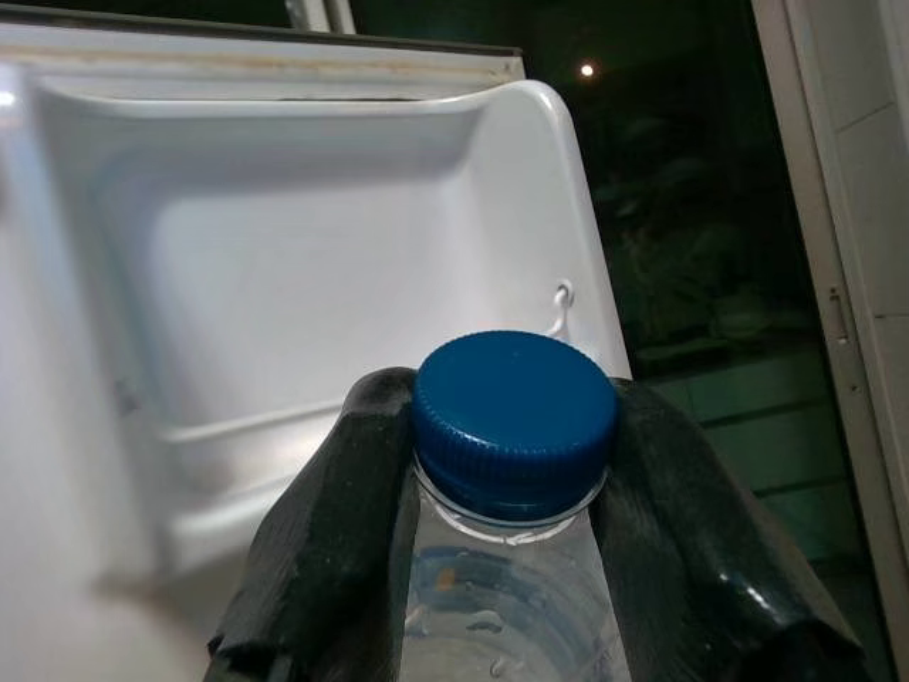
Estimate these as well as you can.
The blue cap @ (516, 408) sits 8 centimeters from the camera.
